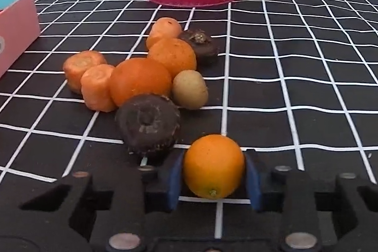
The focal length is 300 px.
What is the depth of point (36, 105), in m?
0.207
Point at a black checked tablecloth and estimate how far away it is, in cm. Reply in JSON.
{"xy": [362, 73], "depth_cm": 25.0}
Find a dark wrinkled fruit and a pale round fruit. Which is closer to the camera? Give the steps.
Dark wrinkled fruit: pixel (148, 121), depth: about 16.3 cm
Pale round fruit: pixel (190, 89), depth: about 19.5 cm
Compare the depths: 16.3 < 19.5
Closer: dark wrinkled fruit
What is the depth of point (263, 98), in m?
0.218
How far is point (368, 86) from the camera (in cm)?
23.2
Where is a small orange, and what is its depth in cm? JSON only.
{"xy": [214, 166], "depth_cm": 12.0}
